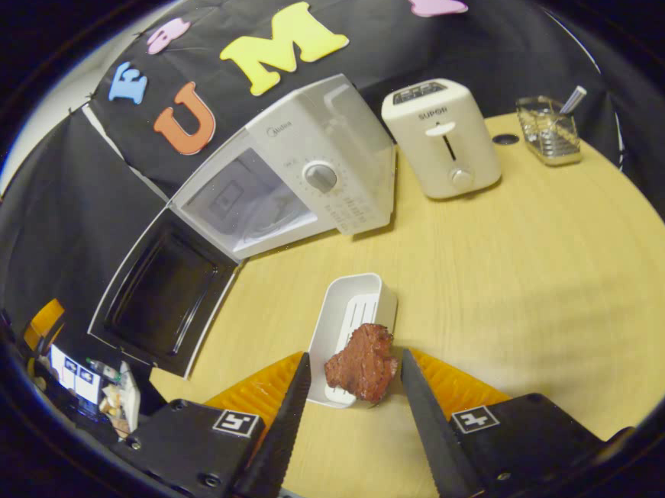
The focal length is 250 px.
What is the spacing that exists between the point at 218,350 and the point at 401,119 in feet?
1.748

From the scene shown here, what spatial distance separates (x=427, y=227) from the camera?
0.328 metres

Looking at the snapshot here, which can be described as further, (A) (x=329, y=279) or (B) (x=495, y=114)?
(B) (x=495, y=114)

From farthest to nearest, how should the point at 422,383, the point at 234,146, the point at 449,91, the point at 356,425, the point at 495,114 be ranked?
the point at 495,114 > the point at 234,146 > the point at 449,91 > the point at 356,425 > the point at 422,383

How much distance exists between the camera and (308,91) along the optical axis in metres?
0.245

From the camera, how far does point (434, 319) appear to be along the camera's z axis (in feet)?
0.757

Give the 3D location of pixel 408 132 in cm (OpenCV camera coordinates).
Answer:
(9.3, -16.7, 26.5)

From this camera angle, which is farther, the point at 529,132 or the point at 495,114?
the point at 495,114

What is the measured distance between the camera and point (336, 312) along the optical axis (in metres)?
0.279

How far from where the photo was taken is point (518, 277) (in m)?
0.201

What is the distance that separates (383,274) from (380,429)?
217 millimetres

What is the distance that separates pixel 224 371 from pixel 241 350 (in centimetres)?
6.4

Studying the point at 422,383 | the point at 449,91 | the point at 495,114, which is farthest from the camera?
the point at 495,114

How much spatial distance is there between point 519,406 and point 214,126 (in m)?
1.020

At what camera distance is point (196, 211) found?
19.73 inches

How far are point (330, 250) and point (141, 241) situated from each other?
401mm

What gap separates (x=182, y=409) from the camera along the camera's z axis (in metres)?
0.061

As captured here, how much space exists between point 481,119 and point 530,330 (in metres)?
0.286

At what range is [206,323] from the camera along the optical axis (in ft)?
1.560

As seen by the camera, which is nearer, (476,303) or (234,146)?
(476,303)

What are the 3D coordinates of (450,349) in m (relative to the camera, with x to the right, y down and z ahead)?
(0.112, 0.109, 0.197)

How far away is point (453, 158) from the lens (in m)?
0.273

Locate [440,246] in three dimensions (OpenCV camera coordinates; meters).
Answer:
(0.137, -0.004, 0.292)
